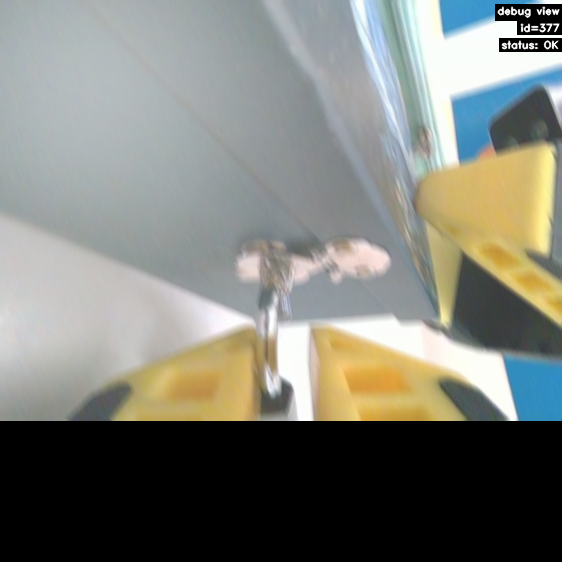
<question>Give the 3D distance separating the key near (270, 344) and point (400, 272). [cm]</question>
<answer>4.2cm</answer>
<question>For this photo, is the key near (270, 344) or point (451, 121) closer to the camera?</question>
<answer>the key near (270, 344)</answer>
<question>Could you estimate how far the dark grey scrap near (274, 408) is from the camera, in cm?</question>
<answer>8.2cm</answer>
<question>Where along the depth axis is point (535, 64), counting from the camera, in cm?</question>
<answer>51.7cm</answer>
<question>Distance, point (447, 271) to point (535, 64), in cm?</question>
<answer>50.9cm</answer>
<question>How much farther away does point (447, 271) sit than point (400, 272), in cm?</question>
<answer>7.2cm</answer>
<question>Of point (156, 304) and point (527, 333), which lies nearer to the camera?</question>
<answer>point (156, 304)</answer>
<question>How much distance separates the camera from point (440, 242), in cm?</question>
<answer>16.7cm</answer>
